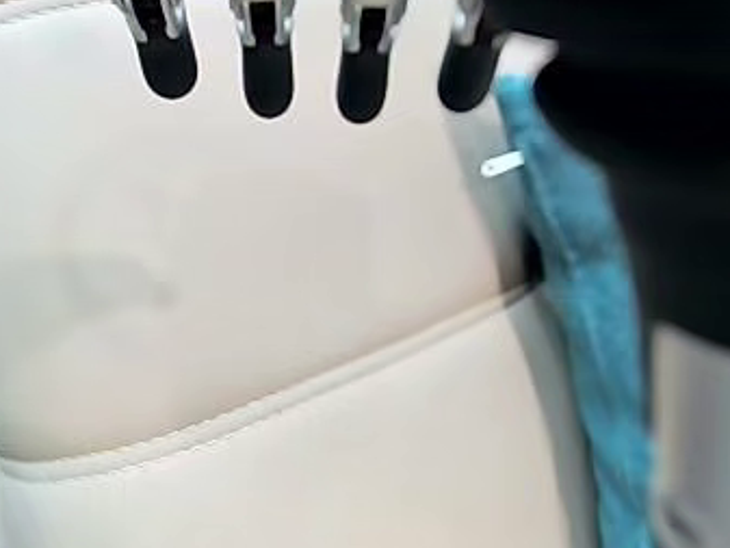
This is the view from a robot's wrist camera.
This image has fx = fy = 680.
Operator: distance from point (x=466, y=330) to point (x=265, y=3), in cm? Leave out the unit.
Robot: 22.5
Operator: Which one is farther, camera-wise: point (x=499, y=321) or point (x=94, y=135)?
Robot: point (x=499, y=321)
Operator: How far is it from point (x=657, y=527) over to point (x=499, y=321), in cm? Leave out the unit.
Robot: 27.0
